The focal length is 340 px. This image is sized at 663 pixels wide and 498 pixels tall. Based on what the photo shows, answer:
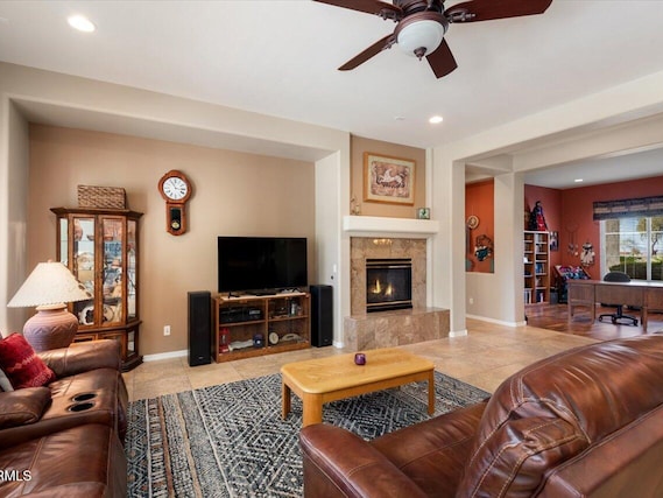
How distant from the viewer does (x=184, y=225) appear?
4.06m

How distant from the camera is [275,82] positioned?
10.5 ft

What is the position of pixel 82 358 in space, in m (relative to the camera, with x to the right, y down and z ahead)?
(-1.69, 0.74, 2.27)

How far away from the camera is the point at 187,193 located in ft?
13.2

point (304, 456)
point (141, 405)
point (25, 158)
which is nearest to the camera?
point (304, 456)

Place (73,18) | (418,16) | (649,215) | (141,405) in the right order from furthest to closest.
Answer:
(649,215), (141,405), (73,18), (418,16)

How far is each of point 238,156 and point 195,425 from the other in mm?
3174

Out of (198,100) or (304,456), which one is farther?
(198,100)

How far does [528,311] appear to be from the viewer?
23.9 ft

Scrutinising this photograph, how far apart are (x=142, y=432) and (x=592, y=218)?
10.0 m

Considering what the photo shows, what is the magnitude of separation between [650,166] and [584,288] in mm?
2799

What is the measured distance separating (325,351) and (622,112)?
4017 mm

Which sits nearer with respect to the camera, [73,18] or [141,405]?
[73,18]

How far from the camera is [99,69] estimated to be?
9.58 ft

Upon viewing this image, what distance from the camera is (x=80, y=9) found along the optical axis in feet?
7.19

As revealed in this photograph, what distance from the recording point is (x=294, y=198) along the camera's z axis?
4.84m

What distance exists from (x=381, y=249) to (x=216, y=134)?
2.69 m

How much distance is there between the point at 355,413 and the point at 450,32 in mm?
2938

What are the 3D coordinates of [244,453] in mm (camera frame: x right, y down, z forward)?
(-552, 1284, 2138)

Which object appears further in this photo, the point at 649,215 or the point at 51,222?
the point at 649,215

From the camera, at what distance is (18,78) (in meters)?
2.81

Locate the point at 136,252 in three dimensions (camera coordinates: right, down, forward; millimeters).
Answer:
(-2155, 40, 3722)

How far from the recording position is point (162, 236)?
3973mm
